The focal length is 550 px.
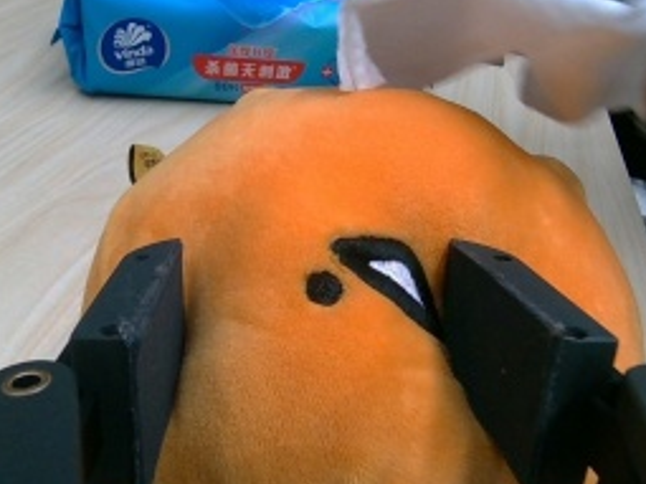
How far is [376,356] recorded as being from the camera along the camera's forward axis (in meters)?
0.085

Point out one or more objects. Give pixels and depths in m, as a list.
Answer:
- wipe [500, 8]: 0.123 m

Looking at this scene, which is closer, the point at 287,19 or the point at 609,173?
the point at 287,19

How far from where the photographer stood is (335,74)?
0.307m

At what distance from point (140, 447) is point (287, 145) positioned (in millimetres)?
57

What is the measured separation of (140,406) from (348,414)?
31 millimetres

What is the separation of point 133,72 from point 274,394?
0.812ft

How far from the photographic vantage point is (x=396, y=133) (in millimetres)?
103

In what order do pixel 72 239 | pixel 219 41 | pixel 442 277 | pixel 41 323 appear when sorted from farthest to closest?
pixel 219 41, pixel 72 239, pixel 41 323, pixel 442 277

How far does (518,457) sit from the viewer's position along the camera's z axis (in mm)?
76

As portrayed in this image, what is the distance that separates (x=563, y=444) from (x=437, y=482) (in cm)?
1.8

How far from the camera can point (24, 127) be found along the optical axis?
0.257 metres

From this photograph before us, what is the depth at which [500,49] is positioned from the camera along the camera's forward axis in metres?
0.128

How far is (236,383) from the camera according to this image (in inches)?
3.19

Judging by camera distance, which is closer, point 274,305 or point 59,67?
point 274,305

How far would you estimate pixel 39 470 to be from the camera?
0.154 ft

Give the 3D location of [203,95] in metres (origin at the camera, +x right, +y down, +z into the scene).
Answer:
(-0.066, -0.081, 0.298)

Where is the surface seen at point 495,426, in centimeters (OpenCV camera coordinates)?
(2.4, 2.6, 8.0)
